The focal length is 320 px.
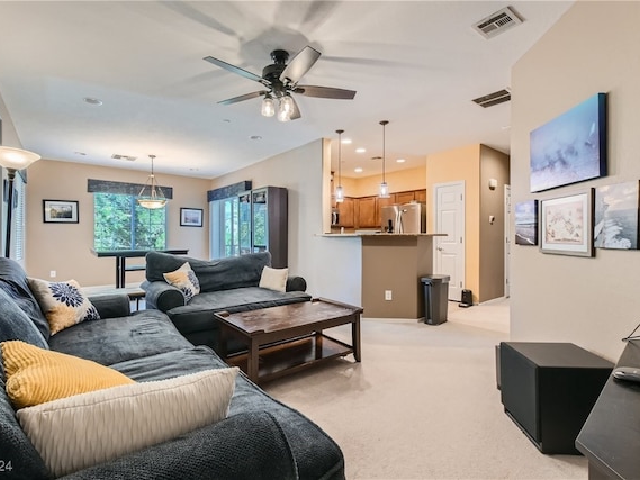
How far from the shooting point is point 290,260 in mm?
5692

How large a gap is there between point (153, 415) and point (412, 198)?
262 inches

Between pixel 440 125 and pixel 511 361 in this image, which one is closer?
pixel 511 361

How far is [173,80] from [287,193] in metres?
2.84

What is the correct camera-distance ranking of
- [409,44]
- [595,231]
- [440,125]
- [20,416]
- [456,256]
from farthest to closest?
[456,256] > [440,125] > [409,44] > [595,231] > [20,416]

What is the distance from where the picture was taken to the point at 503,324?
4.08m

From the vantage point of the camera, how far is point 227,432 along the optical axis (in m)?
0.68

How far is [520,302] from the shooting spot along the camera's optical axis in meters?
2.74

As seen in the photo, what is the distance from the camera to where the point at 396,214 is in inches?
236

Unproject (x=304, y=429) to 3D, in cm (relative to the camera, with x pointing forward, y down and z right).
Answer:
(106, 64, -5)

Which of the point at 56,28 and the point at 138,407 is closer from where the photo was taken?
the point at 138,407

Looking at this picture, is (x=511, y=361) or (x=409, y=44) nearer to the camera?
(x=511, y=361)

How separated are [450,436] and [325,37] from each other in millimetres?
2784

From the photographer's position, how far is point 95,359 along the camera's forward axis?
1.64m

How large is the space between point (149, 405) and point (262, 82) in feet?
8.08

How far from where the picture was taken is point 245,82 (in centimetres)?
305

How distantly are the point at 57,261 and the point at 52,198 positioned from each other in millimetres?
1264

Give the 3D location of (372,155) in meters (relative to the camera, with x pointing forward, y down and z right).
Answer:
(5.94, -1.57, 0.98)

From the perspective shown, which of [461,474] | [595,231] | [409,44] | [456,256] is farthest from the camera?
[456,256]

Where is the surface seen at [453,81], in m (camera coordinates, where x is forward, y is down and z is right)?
(3.09, -1.53, 1.28)

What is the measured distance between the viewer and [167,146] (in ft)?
17.2

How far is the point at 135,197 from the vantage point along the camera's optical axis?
23.5ft

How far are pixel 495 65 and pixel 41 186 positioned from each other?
7.74 m
